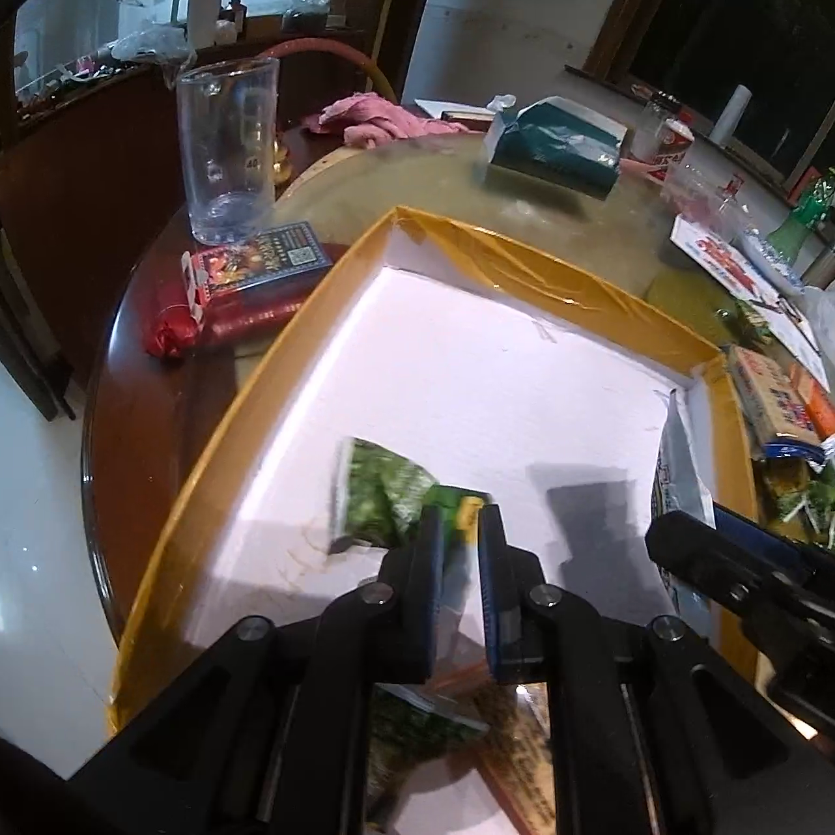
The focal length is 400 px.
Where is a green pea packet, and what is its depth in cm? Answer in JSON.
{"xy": [390, 502], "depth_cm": 13.3}
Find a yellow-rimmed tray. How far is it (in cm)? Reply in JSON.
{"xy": [552, 268], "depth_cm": 21.2}
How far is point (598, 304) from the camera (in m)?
0.220
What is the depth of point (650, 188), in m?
0.548
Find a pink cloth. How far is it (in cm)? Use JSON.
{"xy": [376, 121], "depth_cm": 38.7}
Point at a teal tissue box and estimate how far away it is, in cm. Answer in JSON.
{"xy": [552, 144], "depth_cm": 33.8}
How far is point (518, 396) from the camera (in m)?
0.200
